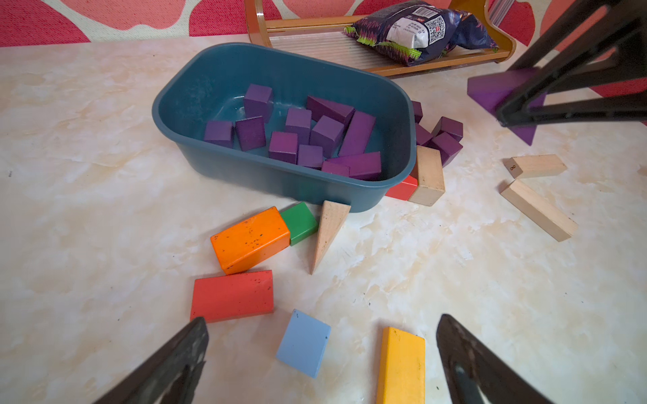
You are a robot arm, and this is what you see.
Between the yellow block located at <402, 367> and the light-blue block located at <304, 342>, which would min() with key set to pixel x return, the light-blue block located at <304, 342> or the yellow block located at <402, 367>?

the light-blue block

To separate the yellow block located at <402, 367> from the gripper, is it good advice to move the yellow block located at <402, 367> toward the camera image's left?

no

